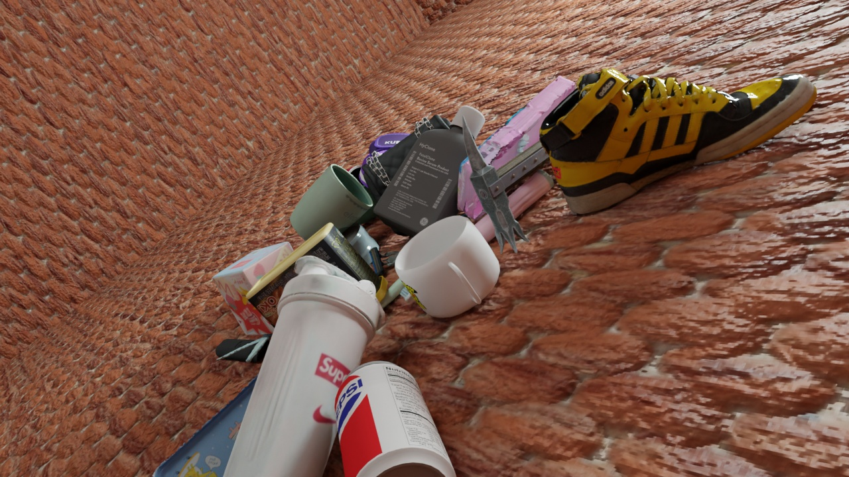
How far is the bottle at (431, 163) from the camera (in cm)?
74.8
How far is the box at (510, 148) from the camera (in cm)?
74.9
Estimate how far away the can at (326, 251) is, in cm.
71.2
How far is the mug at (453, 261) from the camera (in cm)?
61.1
